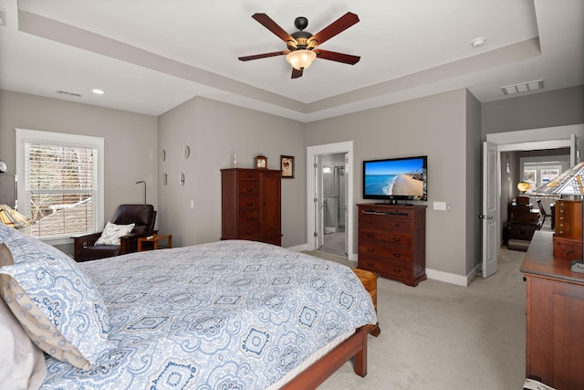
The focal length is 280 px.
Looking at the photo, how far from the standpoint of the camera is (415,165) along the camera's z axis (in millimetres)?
4094

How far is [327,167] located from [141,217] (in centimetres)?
521

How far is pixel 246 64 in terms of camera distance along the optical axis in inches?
138

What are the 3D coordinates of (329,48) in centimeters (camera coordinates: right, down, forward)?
(43, -166, 318)

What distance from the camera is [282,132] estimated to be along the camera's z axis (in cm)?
530

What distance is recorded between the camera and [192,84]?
144 inches

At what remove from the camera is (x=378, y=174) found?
449 cm

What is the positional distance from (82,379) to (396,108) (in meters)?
4.61

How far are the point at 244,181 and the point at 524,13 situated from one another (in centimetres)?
355

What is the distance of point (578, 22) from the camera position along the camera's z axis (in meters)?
2.30

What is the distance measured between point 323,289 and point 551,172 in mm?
11086

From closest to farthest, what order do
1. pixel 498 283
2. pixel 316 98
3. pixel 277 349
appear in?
1. pixel 277 349
2. pixel 498 283
3. pixel 316 98

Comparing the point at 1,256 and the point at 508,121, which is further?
the point at 508,121

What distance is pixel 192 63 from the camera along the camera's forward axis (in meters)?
3.50

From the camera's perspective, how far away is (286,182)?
539 centimetres

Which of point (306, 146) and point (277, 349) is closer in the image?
point (277, 349)

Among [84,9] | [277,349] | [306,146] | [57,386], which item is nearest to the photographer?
[57,386]

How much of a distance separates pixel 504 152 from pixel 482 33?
4.82 m

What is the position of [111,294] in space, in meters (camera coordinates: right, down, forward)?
(-0.95, 0.53, 1.48)

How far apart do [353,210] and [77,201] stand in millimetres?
4539

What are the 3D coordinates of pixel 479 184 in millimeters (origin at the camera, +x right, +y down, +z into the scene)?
(2859, -153, 4273)

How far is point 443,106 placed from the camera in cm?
390

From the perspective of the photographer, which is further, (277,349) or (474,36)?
(474,36)
